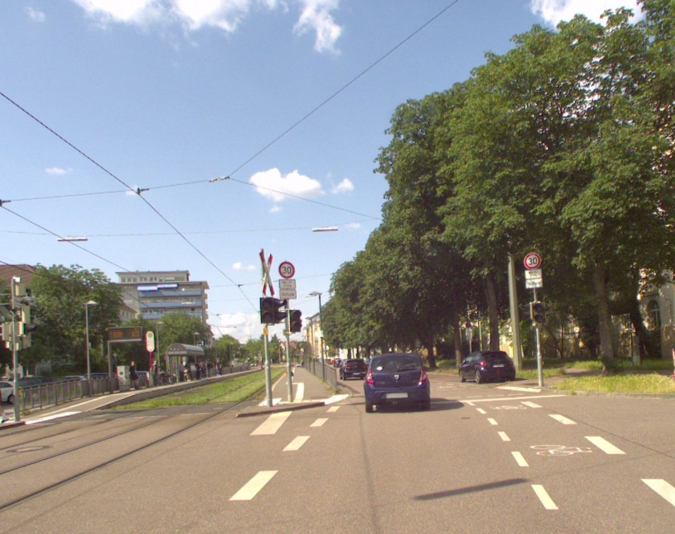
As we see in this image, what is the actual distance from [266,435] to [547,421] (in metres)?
5.69

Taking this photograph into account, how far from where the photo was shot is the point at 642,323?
38.8 m

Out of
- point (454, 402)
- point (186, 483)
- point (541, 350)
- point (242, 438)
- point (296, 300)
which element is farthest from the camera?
point (541, 350)

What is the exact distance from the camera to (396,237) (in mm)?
29977

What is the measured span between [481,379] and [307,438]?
15.3 m

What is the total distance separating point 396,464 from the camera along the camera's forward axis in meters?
7.27

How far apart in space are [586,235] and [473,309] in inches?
1031

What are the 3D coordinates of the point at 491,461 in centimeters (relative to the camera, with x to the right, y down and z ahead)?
(213, 263, 716)

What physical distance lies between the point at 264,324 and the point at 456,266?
2129 centimetres

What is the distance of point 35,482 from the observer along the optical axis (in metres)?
7.33

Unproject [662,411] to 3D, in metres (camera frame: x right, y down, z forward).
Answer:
(7.02, 3.04, 11.08)

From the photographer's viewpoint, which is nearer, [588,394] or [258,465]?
[258,465]

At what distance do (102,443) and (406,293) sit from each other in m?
30.2

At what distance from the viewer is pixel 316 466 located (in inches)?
290

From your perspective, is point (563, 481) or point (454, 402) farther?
point (454, 402)

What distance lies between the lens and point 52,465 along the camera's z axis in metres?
8.69

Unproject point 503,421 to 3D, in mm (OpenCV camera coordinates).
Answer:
(3479, 3146, 10925)

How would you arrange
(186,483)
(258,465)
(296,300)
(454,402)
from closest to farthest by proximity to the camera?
(186,483) < (258,465) < (454,402) < (296,300)

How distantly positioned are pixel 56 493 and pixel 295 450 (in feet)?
11.6

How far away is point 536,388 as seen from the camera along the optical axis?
60.6ft

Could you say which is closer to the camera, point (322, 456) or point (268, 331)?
point (322, 456)

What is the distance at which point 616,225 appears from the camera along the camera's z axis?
1916cm

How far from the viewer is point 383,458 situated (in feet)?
25.4
